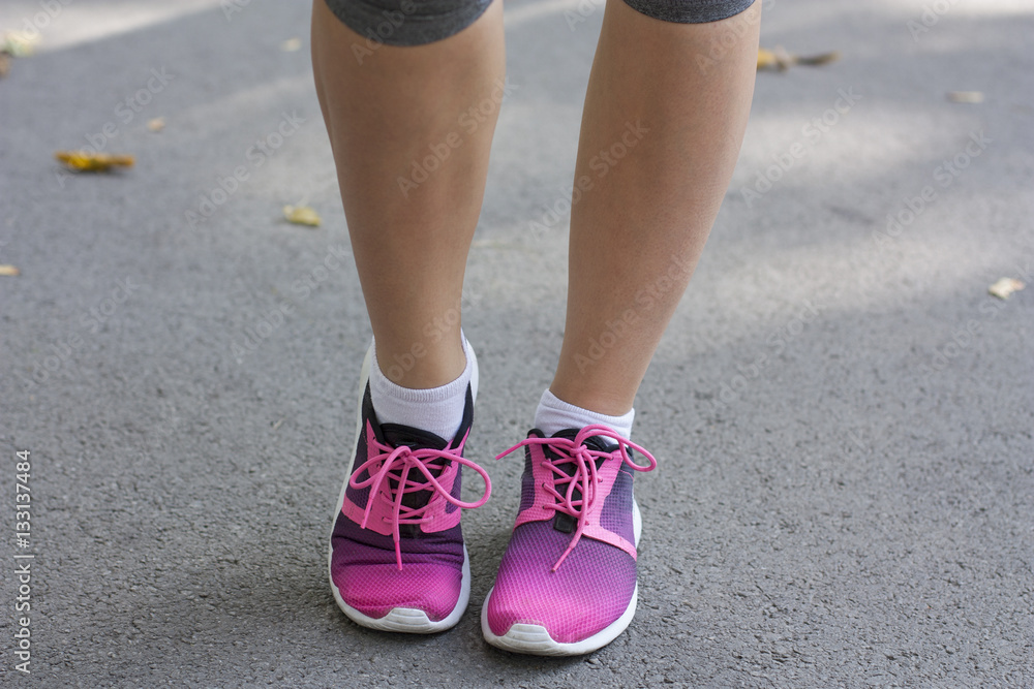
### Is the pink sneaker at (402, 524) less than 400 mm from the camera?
no

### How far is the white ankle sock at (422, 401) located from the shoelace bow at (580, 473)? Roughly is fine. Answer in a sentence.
The straight-line distance between the white ankle sock at (422, 401) and the shoelace bow at (580, 473) is 127 mm.

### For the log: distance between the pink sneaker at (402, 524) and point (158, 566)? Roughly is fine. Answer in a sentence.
A straight line from the pink sneaker at (402, 524) to point (158, 566) would be 186 mm long.

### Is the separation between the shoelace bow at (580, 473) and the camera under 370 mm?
no

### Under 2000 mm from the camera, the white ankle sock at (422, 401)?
yes

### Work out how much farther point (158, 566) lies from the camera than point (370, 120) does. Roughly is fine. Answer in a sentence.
The difference in camera distance, point (158, 566) minus point (370, 120), is 140 mm.

